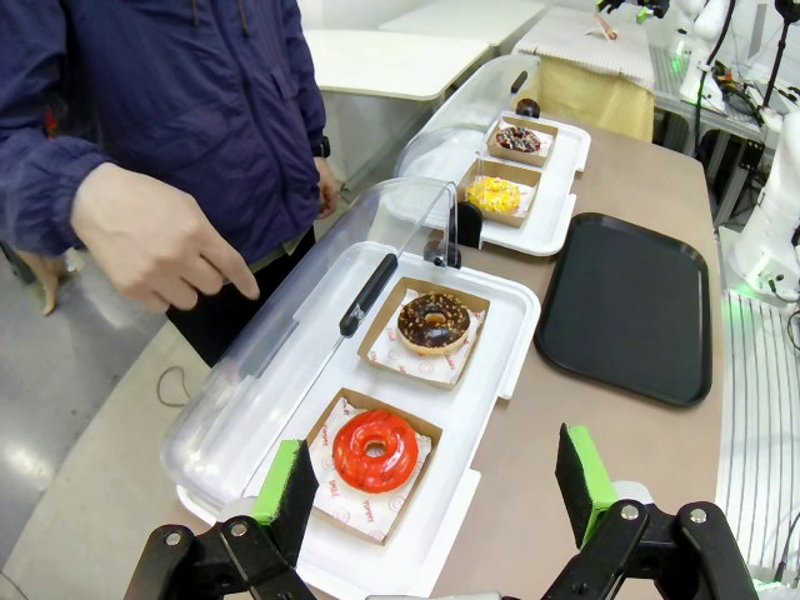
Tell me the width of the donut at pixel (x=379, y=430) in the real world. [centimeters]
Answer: Close to 9.0 cm.
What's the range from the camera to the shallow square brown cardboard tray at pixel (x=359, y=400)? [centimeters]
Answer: Looks like 51.3 cm.
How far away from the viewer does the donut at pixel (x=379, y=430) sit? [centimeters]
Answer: That's 47.1 cm.
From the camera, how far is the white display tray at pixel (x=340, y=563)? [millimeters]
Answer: 408 mm, roughly.
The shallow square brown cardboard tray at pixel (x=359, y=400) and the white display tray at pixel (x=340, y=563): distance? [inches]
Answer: Somewhere around 7.3 in.
